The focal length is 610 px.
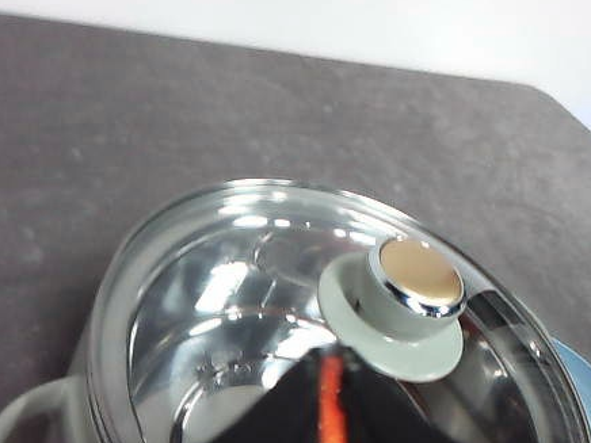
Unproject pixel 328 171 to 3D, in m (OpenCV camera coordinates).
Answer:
(0.036, -0.054, 0.657)

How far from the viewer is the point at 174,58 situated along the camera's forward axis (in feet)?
2.36

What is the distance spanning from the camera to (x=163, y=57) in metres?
0.71

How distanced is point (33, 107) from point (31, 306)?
0.747ft

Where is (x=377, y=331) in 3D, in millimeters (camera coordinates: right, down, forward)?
(34, 45, 251)

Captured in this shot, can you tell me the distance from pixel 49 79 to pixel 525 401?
0.51m

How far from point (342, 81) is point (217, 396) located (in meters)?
0.58

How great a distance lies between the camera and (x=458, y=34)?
946 millimetres

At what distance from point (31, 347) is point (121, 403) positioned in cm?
19.1

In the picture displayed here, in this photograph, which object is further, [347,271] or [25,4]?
[25,4]

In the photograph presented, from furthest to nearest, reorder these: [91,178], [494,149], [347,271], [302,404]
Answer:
[494,149]
[91,178]
[347,271]
[302,404]

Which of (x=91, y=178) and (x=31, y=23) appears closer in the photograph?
(x=91, y=178)

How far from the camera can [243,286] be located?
0.34m

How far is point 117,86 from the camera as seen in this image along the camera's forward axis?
63.6 centimetres

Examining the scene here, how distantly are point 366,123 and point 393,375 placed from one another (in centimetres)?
56.2

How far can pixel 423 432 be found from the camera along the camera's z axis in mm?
89

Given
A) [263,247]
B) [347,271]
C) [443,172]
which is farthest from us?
[443,172]

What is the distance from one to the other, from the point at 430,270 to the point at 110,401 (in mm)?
133

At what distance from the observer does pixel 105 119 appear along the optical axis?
58.7 cm

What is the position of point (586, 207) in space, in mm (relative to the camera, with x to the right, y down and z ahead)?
(393, -19, 815)

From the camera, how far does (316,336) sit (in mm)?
367

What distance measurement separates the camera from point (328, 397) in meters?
0.12

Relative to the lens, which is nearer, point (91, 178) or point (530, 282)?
point (91, 178)
